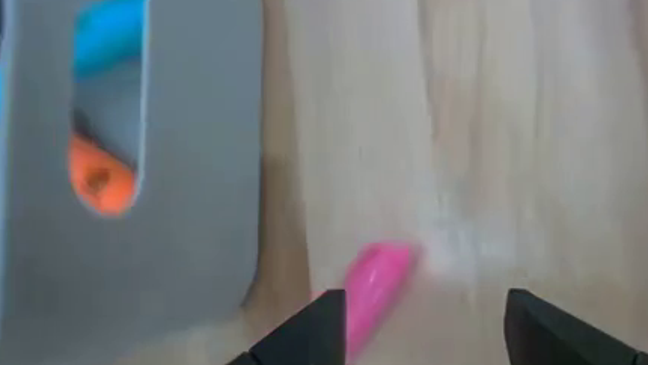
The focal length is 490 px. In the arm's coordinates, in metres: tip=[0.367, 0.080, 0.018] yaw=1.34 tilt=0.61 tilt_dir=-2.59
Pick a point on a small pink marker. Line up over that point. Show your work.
Small pink marker: pixel (380, 293)
Spot straight below the gripper: (466, 305)
Error right in the image ≈ -0.023 m
Error up in the image ≈ 0.003 m
Image right, in the arm's axes = (cos(yaw), sin(yaw)) = (cos(1.34), sin(1.34)) = (0.229, 0.973)
Image up, in the arm's axes = (-sin(yaw), cos(yaw)) = (-0.973, 0.229)
Move = error right × image right + error up × image up = -0.023 × (0.229, 0.973) + 0.003 × (-0.973, 0.229) = (-0.008, -0.022) m
New position = tip + move = (0.367, 0.080) + (-0.008, -0.022) = (0.359, 0.058) m
Length of the move = √((-0.008)² + (-0.022)²) = 0.023 m
Lined up to begin with (within 0.02 m)? 0.023 ≥ 0.02, so no
